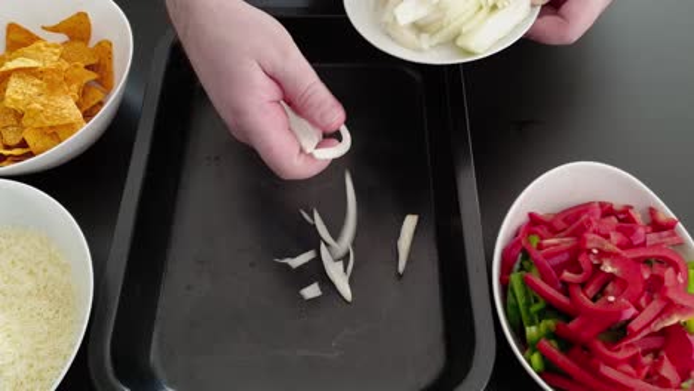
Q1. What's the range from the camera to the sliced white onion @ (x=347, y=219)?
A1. 0.75 m

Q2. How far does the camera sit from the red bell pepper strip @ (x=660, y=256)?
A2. 0.66 m

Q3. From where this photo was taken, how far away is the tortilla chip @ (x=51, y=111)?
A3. 0.74 m

